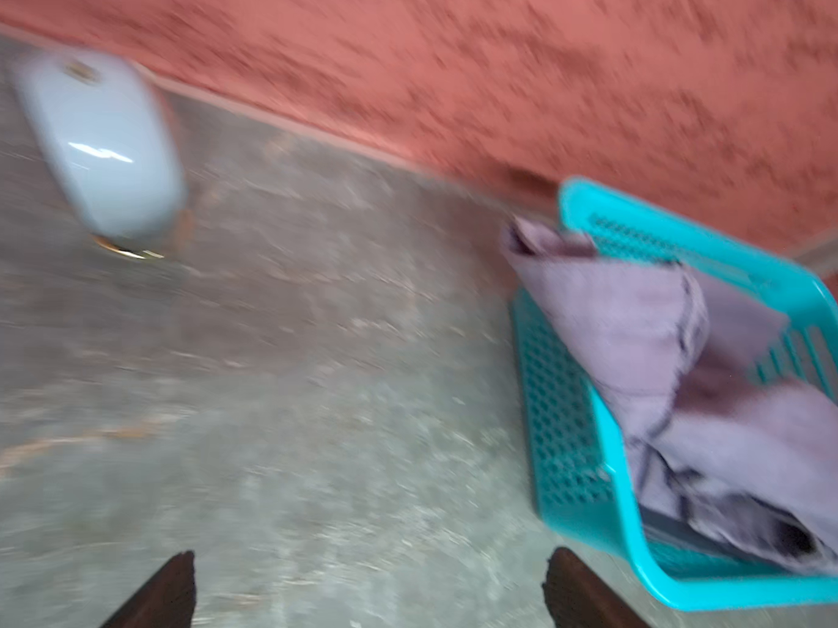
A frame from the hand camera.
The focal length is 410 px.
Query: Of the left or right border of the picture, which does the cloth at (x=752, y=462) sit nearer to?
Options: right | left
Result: right
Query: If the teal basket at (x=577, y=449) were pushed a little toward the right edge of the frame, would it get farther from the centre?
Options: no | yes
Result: yes
